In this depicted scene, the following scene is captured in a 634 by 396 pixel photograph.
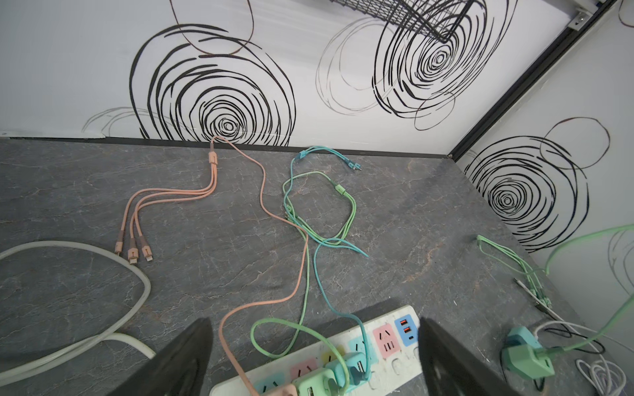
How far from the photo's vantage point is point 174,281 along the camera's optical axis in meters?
0.31

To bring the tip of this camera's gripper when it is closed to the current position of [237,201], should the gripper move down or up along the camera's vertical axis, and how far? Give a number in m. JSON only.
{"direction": "up", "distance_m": 0.050}

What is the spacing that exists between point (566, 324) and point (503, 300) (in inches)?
5.95

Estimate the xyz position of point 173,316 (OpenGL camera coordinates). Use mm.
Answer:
(-182, -138, -283)

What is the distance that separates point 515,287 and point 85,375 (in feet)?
2.44

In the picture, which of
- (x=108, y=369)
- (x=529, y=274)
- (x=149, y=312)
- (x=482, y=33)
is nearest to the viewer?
(x=108, y=369)

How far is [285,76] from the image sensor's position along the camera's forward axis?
455 mm

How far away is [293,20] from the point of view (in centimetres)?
38.9

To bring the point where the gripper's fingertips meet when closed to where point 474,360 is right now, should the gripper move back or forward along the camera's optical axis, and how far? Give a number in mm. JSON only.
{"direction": "back", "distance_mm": 25}

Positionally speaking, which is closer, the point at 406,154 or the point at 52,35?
the point at 52,35

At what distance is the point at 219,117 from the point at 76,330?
38.5 cm

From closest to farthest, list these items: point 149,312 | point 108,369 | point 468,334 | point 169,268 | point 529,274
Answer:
point 108,369
point 149,312
point 169,268
point 468,334
point 529,274

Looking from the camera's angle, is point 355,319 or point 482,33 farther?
point 482,33

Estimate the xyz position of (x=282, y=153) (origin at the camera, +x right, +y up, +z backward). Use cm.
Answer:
(-7.6, 10.4, -51.9)

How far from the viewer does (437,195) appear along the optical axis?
615mm

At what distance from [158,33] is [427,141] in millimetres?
721

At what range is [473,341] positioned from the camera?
390 mm

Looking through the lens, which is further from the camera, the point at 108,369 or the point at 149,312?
the point at 149,312

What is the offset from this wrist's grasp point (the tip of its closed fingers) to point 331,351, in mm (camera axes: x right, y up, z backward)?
(22, -132, -195)

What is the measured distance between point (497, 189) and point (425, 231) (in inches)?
15.27

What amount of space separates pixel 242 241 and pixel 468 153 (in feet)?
2.65

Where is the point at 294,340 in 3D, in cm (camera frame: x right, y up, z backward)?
(-2.8, -18.0, -30.8)

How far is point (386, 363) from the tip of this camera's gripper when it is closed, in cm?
27.8

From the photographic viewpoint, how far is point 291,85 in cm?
47.3

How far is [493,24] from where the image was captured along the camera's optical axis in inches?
19.08

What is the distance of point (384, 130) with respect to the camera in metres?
0.64

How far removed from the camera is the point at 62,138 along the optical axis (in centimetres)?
40.3
